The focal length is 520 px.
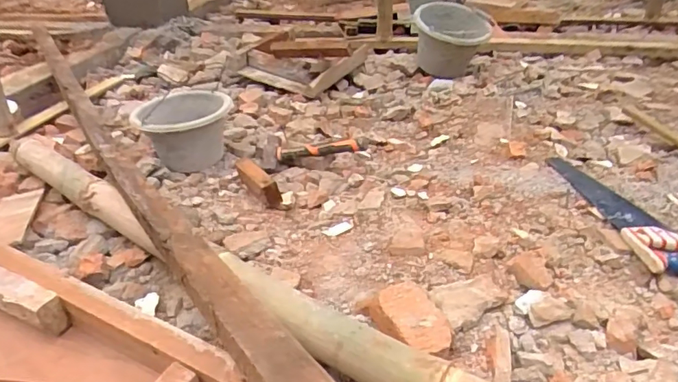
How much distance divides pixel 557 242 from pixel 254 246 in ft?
1.923

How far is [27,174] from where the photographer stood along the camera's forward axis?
1.306 meters

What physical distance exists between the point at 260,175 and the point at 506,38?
1.328m

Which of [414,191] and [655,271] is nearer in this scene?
[655,271]

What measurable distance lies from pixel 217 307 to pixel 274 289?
0.662 feet

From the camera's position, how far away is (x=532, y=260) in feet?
3.057

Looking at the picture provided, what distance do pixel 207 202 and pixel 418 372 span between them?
703 millimetres

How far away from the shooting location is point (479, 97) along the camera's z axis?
163.4 cm

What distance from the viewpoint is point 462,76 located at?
1.783 m

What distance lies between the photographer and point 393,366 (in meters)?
0.673

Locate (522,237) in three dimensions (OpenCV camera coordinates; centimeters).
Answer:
(35.6, 9.0, 99.9)

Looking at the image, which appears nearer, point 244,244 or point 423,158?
point 244,244

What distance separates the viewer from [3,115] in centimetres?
156.5

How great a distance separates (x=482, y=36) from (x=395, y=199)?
86.3cm

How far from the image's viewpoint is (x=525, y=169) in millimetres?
1233

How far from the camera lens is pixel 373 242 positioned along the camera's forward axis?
1001 millimetres

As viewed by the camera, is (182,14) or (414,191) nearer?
(414,191)

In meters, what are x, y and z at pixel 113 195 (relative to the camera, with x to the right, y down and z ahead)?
(-0.463, 0.009, 1.058)

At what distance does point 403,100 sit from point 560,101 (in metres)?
0.471

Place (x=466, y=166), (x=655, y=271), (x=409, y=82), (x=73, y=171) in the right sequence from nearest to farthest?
(x=655, y=271) → (x=73, y=171) → (x=466, y=166) → (x=409, y=82)

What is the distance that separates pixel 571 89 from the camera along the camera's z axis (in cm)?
159.5

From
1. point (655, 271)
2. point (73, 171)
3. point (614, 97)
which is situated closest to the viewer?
point (655, 271)

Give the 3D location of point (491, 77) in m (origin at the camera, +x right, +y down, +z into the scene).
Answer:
(0.502, -0.371, 1.694)
